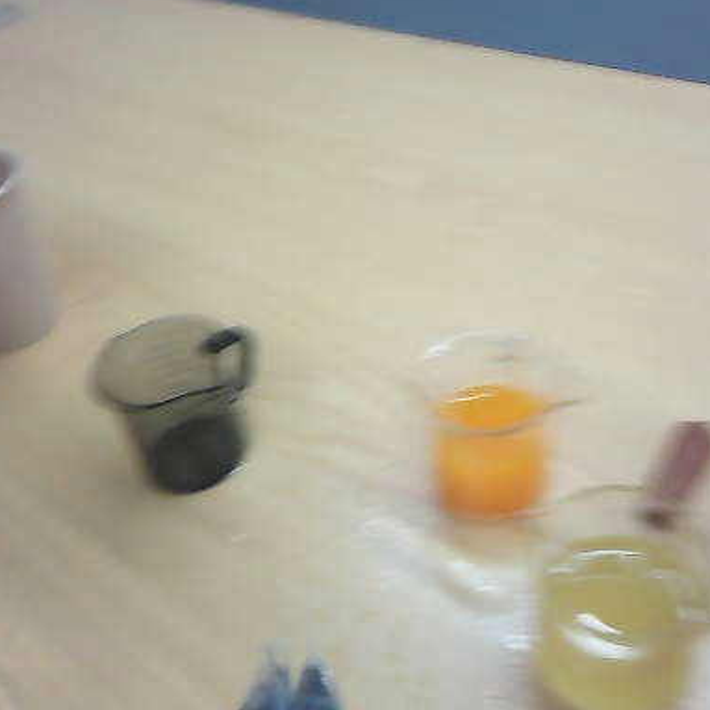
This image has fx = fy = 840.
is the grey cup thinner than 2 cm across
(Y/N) N
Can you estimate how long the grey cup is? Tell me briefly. It's about 8.2 cm long.
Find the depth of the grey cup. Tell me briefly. 35.4 cm or so.
